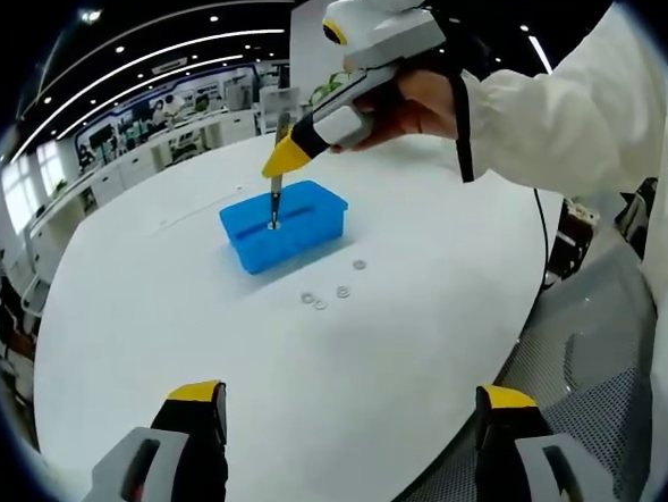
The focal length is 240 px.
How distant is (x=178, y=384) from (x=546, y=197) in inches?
39.15

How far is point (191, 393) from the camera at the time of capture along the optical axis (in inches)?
2.98

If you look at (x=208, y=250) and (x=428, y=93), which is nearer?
(x=428, y=93)

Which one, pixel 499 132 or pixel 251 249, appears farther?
pixel 251 249

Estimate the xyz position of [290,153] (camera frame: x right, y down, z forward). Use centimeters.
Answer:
(-3.4, -7.5, 17.4)

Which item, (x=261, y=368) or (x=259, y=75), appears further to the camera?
(x=259, y=75)

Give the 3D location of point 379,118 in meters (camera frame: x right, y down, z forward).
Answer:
(0.035, -0.110, 0.174)

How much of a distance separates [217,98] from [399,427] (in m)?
5.527

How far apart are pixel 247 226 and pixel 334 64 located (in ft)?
9.004

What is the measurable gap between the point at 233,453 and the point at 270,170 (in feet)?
0.819

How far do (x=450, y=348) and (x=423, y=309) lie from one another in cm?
5.7

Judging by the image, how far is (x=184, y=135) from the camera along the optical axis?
10.165 feet

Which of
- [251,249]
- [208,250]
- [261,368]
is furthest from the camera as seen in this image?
[208,250]

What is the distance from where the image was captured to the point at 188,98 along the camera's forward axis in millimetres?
3494

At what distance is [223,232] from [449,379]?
0.402 m

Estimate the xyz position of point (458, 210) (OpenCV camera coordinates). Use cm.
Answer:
(25.0, -8.5, 43.3)

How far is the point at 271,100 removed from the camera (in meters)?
2.192

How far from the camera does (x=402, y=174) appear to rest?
0.567 meters

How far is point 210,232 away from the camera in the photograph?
396 mm

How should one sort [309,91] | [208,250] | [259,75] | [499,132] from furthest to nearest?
[259,75] → [309,91] → [208,250] → [499,132]

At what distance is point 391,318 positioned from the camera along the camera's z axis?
253mm

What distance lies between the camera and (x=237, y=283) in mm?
300

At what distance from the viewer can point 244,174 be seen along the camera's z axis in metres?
0.602
